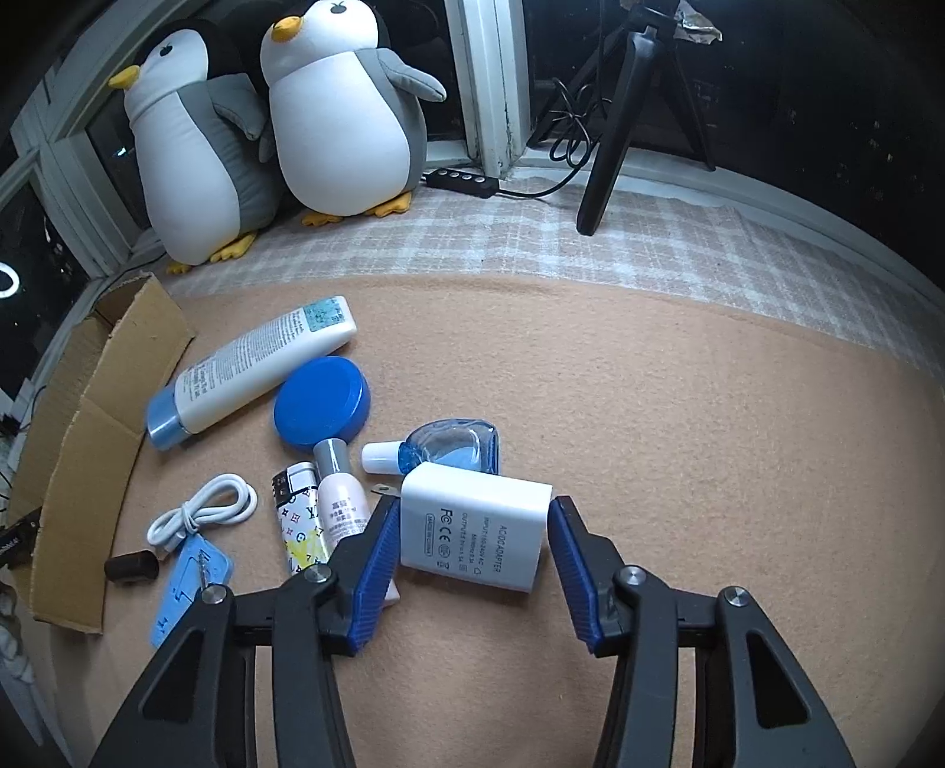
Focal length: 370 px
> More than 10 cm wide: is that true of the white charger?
no
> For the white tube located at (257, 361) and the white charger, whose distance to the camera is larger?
the white tube
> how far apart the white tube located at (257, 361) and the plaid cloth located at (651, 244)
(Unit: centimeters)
26.0 cm
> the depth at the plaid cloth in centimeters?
21.6 cm
